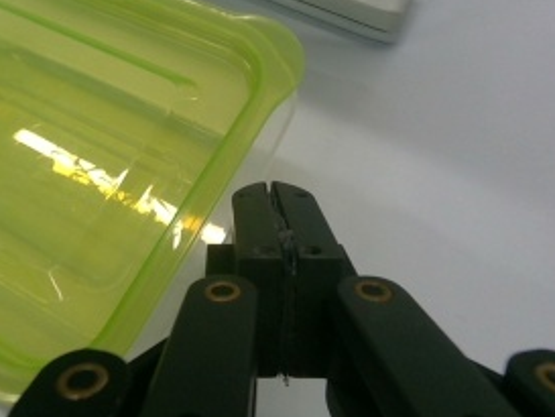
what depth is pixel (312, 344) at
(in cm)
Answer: Its depth is about 8.1cm.
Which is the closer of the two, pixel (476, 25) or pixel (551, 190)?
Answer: pixel (551, 190)
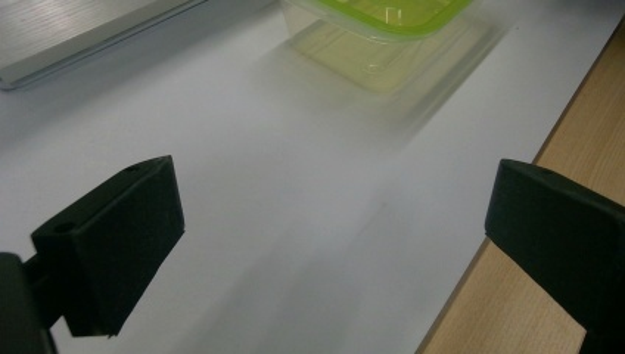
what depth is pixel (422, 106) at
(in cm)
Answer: Its depth is about 19.3cm.
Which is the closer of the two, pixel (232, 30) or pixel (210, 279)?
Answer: pixel (210, 279)
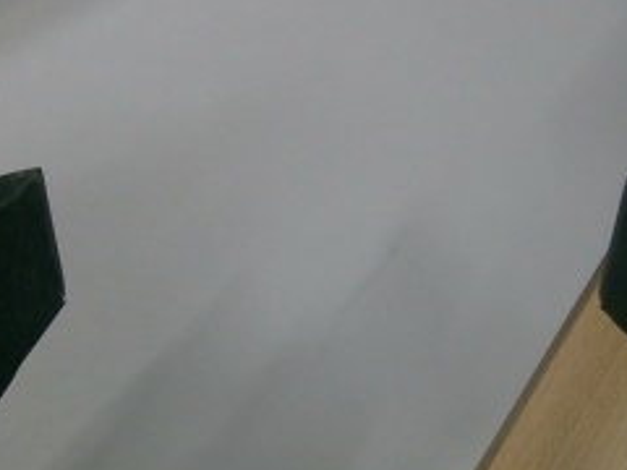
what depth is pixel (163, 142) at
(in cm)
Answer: Its depth is about 16.4cm.
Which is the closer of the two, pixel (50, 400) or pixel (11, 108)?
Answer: pixel (50, 400)
